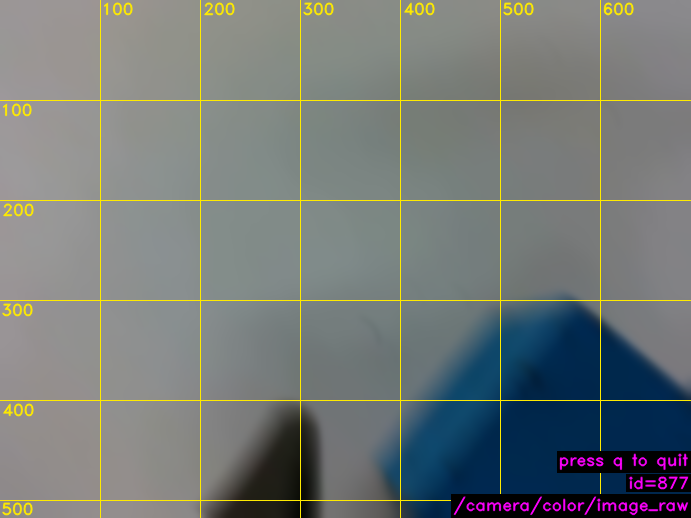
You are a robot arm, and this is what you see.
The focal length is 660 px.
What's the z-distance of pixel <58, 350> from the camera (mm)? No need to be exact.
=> The depth of pixel <58, 350> is 164mm.
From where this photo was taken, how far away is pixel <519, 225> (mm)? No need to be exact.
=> The estimated depth of pixel <519, 225> from the camera is 181mm.
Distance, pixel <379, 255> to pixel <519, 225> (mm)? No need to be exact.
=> The straight-line distance between pixel <379, 255> and pixel <519, 225> is 40mm.
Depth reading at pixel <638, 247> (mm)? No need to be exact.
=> The depth of pixel <638, 247> is 183mm.
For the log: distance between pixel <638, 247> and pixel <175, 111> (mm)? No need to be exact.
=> Going straight from pixel <638, 247> to pixel <175, 111> covers 132mm.
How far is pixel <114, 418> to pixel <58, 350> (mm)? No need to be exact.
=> The distance from pixel <114, 418> to pixel <58, 350> is 22mm.
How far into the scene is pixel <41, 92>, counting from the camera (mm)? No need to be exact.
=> Looking through the camera, pixel <41, 92> is about 175mm away.
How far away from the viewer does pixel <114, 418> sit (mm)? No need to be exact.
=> From the viewpoint of this photo, pixel <114, 418> is 162mm away.
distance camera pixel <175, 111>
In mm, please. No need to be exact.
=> Seen from the camera, pixel <175, 111> lies at a depth of 177mm.
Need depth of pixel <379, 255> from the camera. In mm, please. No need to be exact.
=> From the lens, pixel <379, 255> is about 176mm away.
